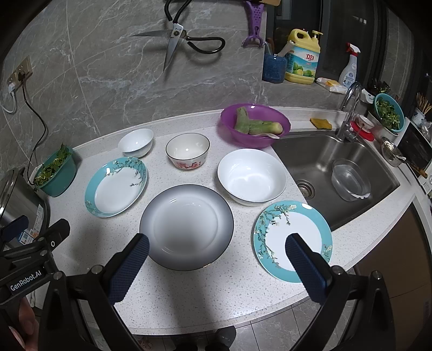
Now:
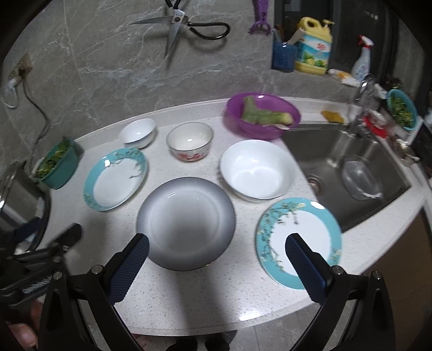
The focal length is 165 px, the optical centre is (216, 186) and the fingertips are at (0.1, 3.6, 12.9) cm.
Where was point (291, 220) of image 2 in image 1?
[284, 221]
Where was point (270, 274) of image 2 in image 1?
[268, 270]
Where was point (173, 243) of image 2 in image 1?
[175, 245]
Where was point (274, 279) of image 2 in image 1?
[272, 275]
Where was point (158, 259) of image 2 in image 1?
[162, 261]
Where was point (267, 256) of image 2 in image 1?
[264, 253]
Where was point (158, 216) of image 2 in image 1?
[160, 221]
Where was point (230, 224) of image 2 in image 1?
[228, 227]
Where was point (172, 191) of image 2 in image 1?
[172, 198]
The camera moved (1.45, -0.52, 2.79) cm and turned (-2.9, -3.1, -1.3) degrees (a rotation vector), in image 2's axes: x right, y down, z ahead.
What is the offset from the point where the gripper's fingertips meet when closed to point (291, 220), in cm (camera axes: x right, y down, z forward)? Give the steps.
In image 1: (284, 221)
Lens distortion: small
Corrected for the turn = (284, 221) rotated by (2.9, 3.1, 1.3) degrees = (293, 215)
Parallax in y = 215 − 220 = -5 px, too small to triangulate
Estimated depth ≈ 29.8 cm
Right of the camera ≈ 15.0 cm
Down from the camera ≈ 6.9 cm
Offset = (right, down, depth) − fingertips = (15.0, 6.9, 29.8) − (0.1, 3.6, 12.9) = (14.9, 3.3, 16.9) cm
Would the fingertips close on that exact spot? no
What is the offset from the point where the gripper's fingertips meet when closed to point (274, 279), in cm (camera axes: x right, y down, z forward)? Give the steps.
In image 1: (272, 275)
Lens distortion: too large to triangulate
Estimated depth ≈ 23.1 cm
Right of the camera ≈ 9.8 cm
Down from the camera ≈ 15.6 cm
Offset = (right, down, depth) − fingertips = (9.8, 15.6, 23.1) − (0.1, 3.6, 12.9) = (9.7, 12.0, 10.2) cm
Would the fingertips close on that exact spot? no
